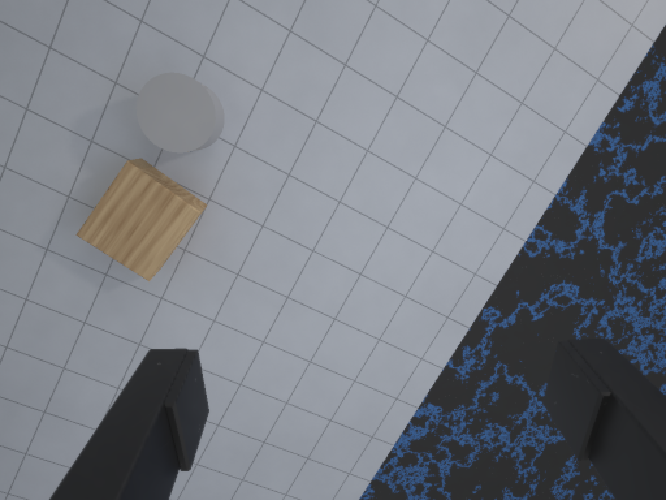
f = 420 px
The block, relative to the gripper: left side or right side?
left

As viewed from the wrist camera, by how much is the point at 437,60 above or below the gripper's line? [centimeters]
5.7 up

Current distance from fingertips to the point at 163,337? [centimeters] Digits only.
30.1

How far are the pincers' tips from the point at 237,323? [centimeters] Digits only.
27.8

